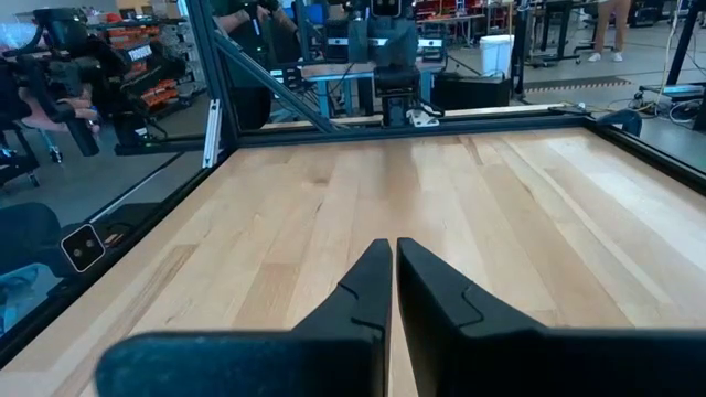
What distance is point column 281, row 136 from the camera at, in cm? Just the number. 79.9
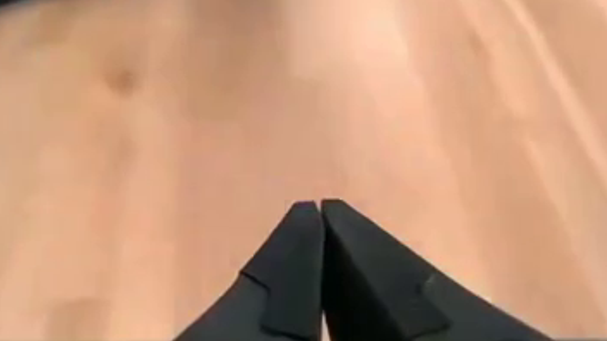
What distance is point column 245, row 50 from the camera at, in cm? Just the number. 50.9
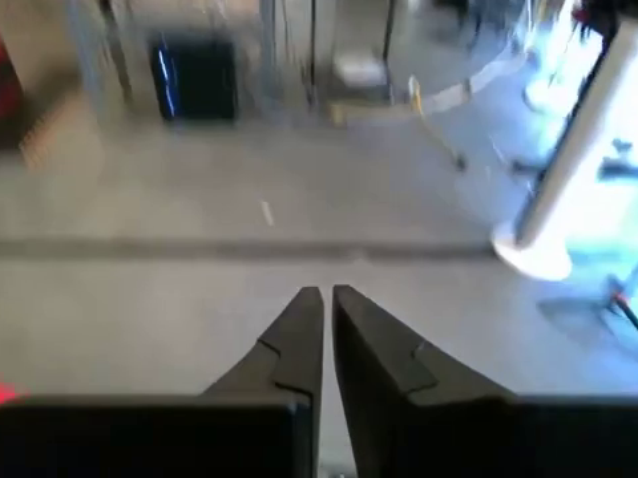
What distance is point column 293, row 348 from the camera at, in cm? Just the number. 7.2
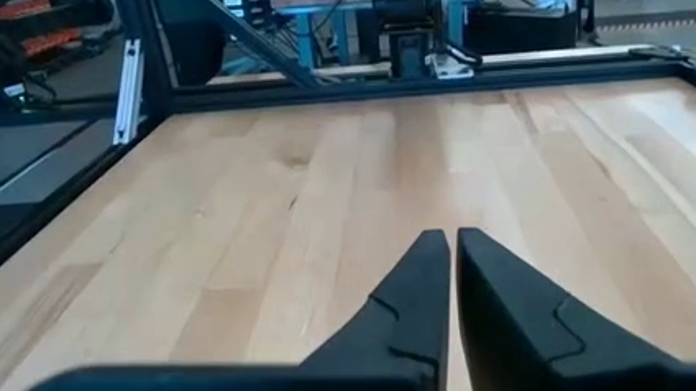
What distance is point column 325, row 243 from the camera at, in cm? Just the number. 42.8
